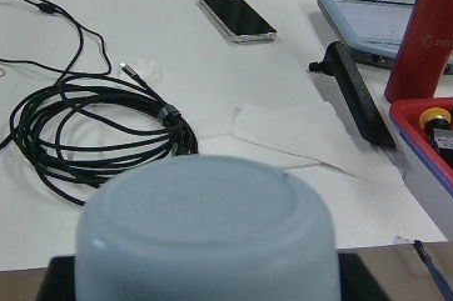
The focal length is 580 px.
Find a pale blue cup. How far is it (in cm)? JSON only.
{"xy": [205, 264], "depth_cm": 10.6}
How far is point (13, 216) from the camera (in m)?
0.589
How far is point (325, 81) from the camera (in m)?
0.855
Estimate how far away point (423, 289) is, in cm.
46.0
